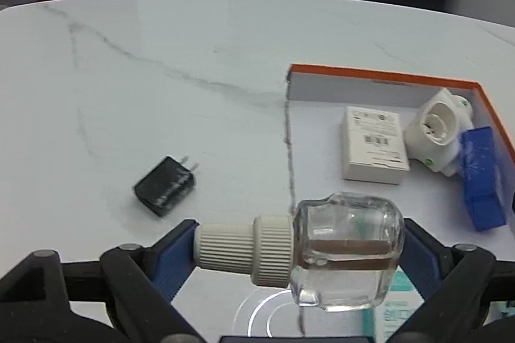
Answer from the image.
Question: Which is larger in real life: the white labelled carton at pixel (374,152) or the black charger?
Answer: The white labelled carton

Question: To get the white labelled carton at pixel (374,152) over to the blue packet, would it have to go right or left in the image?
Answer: Right

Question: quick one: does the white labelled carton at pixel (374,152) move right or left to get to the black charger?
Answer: Left

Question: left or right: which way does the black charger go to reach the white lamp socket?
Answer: Right

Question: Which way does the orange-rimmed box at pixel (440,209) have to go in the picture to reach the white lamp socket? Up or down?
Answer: Up

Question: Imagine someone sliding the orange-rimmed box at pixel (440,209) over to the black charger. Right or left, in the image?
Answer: Left

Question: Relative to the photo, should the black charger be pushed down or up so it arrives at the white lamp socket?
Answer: Up

